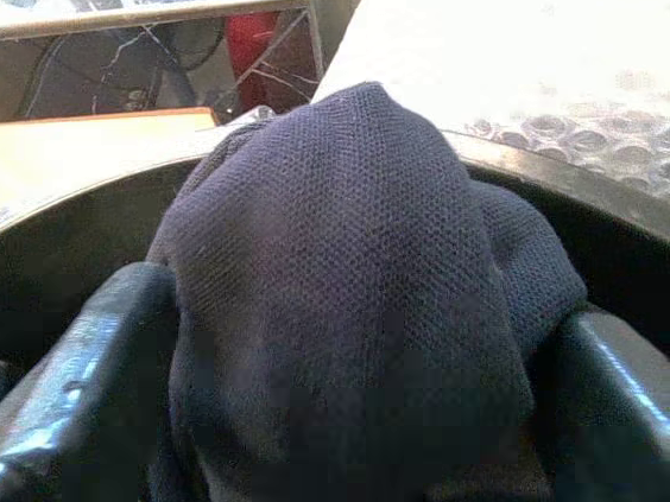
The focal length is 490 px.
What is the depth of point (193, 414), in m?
0.09
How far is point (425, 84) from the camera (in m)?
0.14
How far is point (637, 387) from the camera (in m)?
0.07
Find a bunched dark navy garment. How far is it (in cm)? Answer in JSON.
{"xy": [351, 287], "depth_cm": 7.0}
